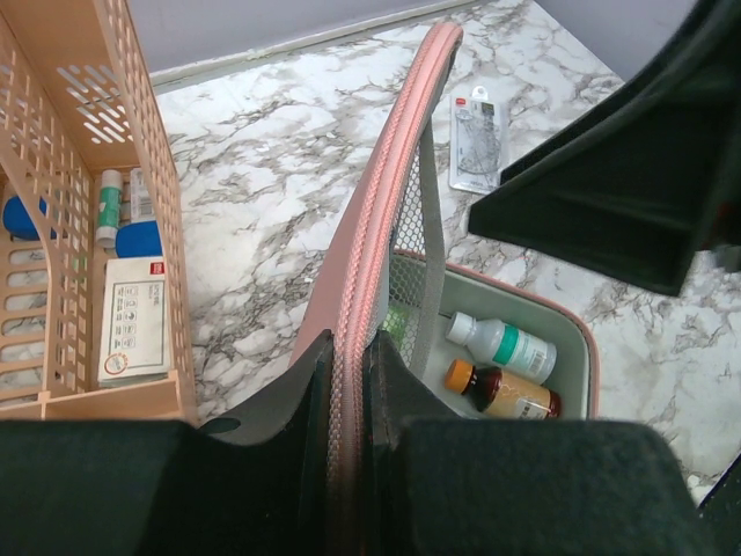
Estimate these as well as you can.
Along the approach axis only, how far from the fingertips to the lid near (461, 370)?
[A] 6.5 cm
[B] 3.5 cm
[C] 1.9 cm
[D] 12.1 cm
D

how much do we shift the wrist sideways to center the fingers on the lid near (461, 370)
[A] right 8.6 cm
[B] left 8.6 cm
A

